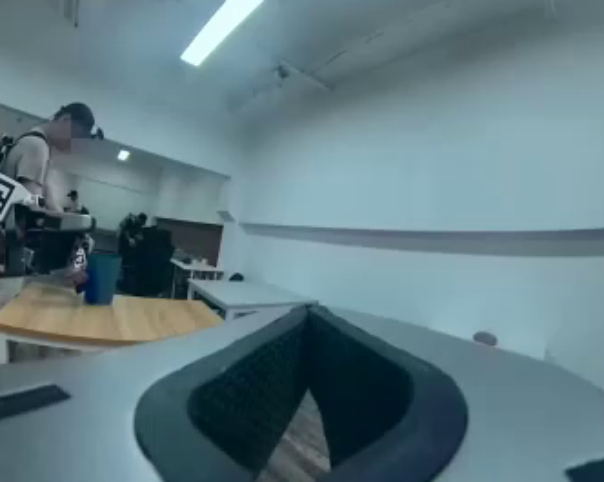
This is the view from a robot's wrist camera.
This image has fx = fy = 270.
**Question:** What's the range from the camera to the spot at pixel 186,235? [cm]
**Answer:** Approximately 729.3 cm

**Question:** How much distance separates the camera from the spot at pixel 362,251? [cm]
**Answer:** Approximately 277.8 cm

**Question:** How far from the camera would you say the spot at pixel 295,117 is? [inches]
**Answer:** Approximately 140.8 in

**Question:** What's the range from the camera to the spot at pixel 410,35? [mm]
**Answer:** Approximately 1996 mm

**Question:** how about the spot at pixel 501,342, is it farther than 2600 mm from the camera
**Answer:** Nope

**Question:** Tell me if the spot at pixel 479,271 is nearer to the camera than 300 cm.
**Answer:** Yep

